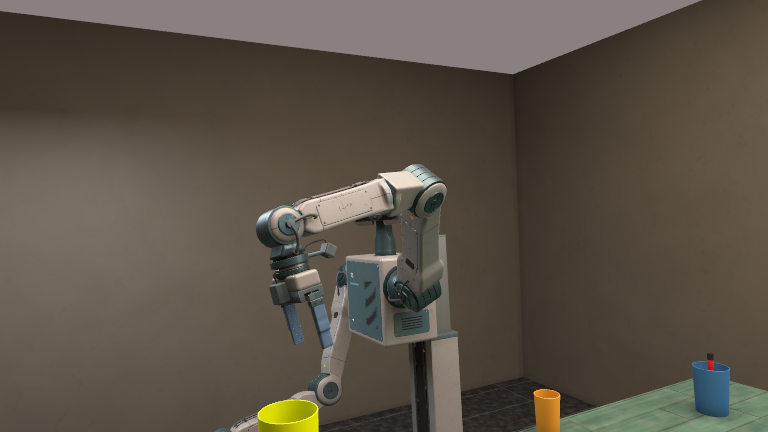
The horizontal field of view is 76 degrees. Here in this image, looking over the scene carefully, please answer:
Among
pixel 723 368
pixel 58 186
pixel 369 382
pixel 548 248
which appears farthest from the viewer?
pixel 548 248

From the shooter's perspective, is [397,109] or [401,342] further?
[397,109]

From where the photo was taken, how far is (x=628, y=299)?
302.4 cm

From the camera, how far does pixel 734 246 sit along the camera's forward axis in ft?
8.12

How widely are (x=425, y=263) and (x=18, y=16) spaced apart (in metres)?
2.52

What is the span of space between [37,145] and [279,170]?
123.4 centimetres

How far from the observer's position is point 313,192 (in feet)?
10.21

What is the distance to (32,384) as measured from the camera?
8.008 ft

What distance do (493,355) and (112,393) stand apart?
2.56m

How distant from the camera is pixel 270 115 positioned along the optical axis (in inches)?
117.86

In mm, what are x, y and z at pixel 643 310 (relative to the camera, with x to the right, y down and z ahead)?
(1559, 568, 2937)

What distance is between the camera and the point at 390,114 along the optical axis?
3369mm

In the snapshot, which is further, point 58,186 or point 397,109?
point 397,109

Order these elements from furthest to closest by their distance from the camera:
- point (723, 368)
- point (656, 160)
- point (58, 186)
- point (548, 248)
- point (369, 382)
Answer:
point (548, 248) > point (369, 382) > point (656, 160) > point (58, 186) > point (723, 368)

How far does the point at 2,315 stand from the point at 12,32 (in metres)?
1.40

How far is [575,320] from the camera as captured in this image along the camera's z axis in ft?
11.15

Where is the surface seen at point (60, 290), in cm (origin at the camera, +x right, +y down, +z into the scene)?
(-165.3, 38.1, 249.8)

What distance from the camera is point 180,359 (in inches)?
108.26

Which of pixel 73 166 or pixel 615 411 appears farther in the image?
pixel 73 166

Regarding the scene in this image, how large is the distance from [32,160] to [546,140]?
3.17 metres

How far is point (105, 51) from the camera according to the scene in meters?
2.60

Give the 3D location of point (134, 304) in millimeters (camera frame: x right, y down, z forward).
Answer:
(-1352, 480, 2649)

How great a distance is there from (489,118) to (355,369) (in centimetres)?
209.5
